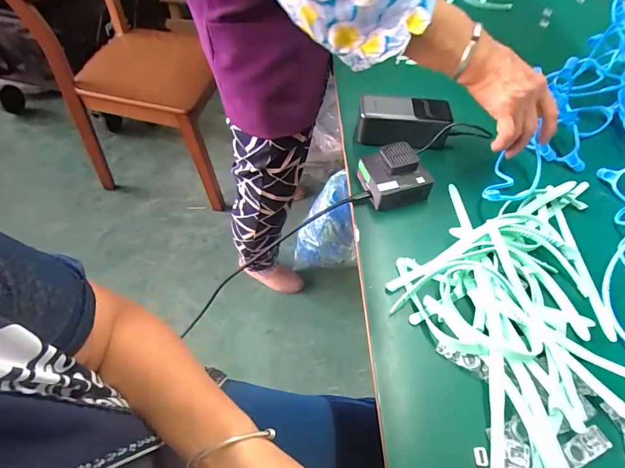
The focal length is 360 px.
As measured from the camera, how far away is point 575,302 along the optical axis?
0.391m

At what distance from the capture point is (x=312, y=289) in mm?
1190

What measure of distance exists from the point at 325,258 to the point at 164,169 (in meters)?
0.805

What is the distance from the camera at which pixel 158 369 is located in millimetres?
304

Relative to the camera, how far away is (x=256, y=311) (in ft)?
3.752

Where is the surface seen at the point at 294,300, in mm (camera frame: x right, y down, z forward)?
(-59, 221, 1178)

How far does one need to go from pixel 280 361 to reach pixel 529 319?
33.10 inches

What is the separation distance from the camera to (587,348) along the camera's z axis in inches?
14.00

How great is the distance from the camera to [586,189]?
491mm

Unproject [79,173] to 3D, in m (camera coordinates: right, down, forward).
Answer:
(-0.953, -0.246, 1.529)

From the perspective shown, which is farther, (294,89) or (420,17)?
(294,89)

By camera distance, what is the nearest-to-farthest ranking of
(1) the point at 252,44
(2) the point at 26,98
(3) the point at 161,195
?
(1) the point at 252,44
(3) the point at 161,195
(2) the point at 26,98

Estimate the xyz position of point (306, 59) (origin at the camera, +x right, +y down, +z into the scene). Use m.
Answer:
(-0.007, -0.243, 0.513)

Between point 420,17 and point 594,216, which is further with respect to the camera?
point 594,216

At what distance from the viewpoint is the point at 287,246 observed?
4.231 ft

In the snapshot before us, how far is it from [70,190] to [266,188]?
1.126 meters

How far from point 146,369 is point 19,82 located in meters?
1.819

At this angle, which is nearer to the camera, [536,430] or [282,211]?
[536,430]

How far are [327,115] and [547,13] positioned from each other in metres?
1.048

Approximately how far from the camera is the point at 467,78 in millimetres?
434

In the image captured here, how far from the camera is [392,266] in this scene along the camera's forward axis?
413 millimetres

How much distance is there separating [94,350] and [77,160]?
1.512m

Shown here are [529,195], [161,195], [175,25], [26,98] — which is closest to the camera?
[529,195]
